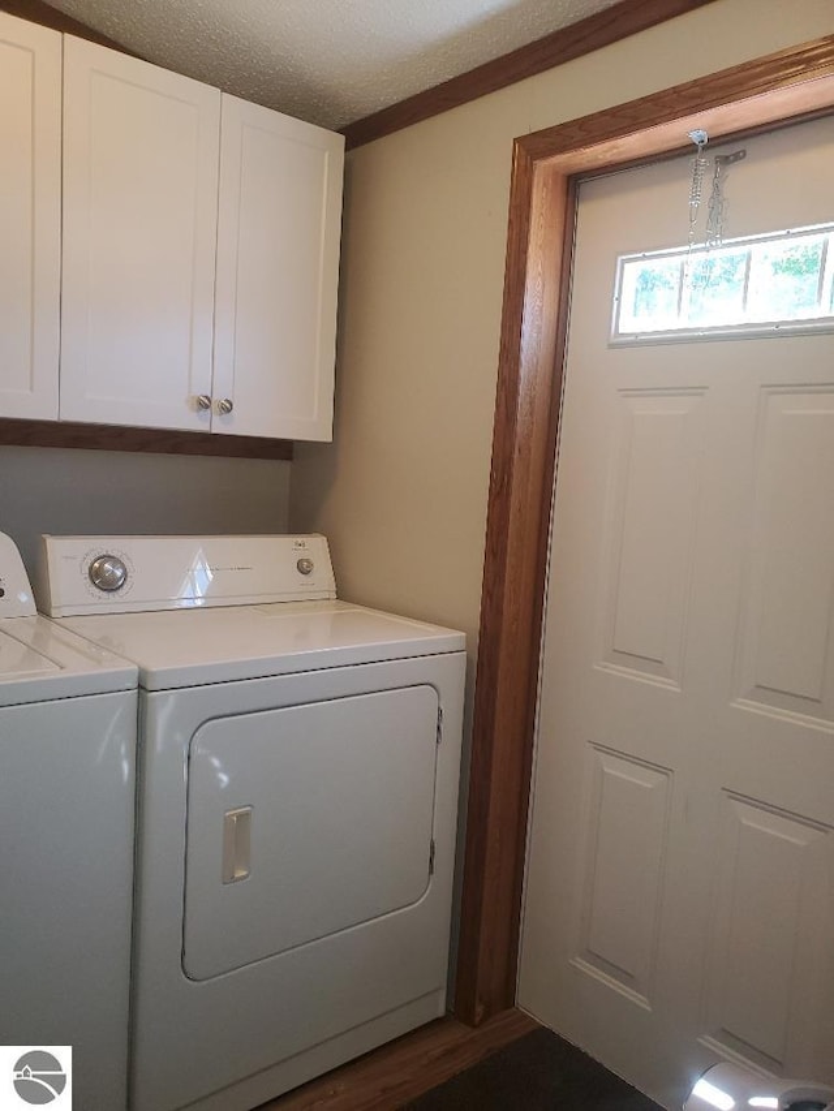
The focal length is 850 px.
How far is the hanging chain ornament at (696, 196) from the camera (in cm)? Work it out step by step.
Endpoints: (695, 129), (694, 246)
True size ≈ 23.7 cm
Apparent size = √((695 − 694)² + (246 − 129)²) = 117 px
Depth = focal length × true size / apparent size = 850 × 23.7 / 117 = 172.2 cm
